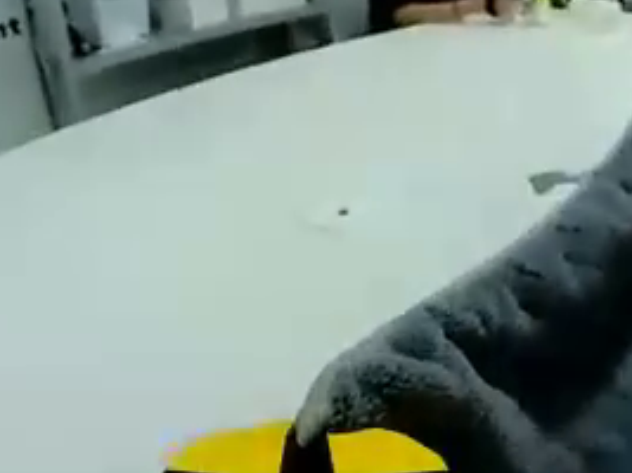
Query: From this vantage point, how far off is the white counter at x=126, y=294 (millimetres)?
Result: Approximately 375 millimetres
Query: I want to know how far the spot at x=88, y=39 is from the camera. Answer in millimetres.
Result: Approximately 1974 millimetres
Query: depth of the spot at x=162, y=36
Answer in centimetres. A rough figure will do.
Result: Approximately 197 centimetres
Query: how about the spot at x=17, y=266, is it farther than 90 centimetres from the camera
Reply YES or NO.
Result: NO
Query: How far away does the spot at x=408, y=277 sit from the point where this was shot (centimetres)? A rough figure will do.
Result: Approximately 36 centimetres
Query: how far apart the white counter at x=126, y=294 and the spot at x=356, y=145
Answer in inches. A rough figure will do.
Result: Approximately 13 inches
